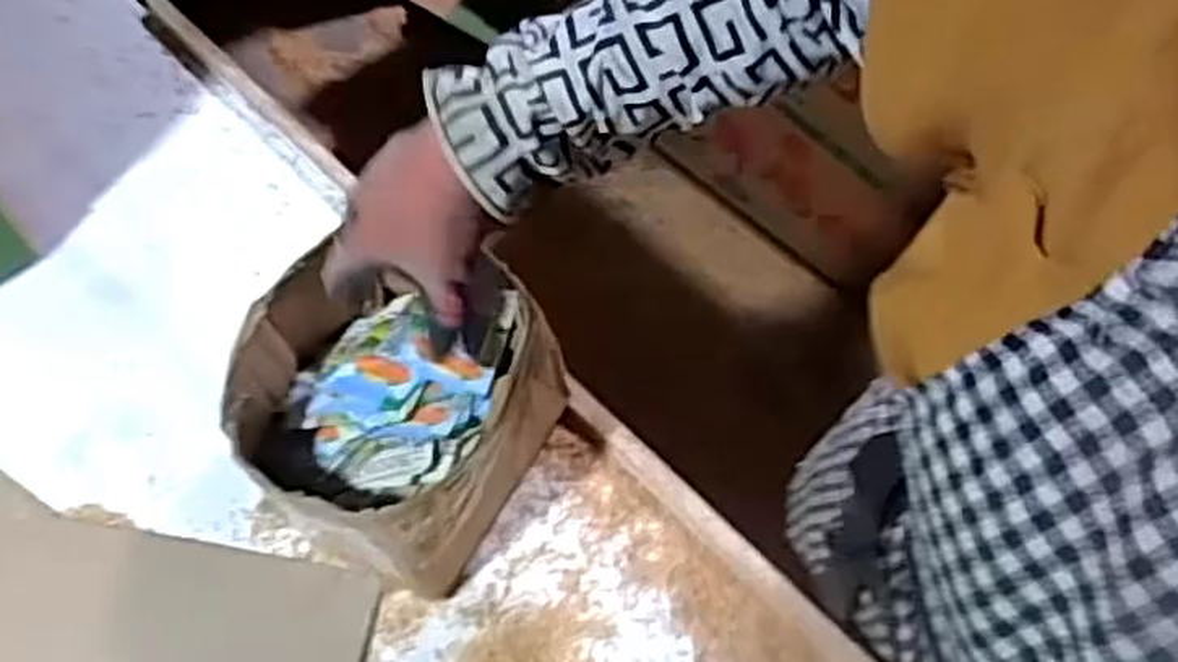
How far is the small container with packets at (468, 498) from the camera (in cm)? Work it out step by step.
Endpoints: (509, 272), (335, 551)
Actual size ≈ 20.1 cm
Size in the image = √((509 − 335)² + (551 − 272)²) = 329 px
Focal length ≈ 1020 px
Distance from the camera = focal length × actual size ÷ size in the image = 1020 × 20.1 ÷ 329 = 62.3 cm
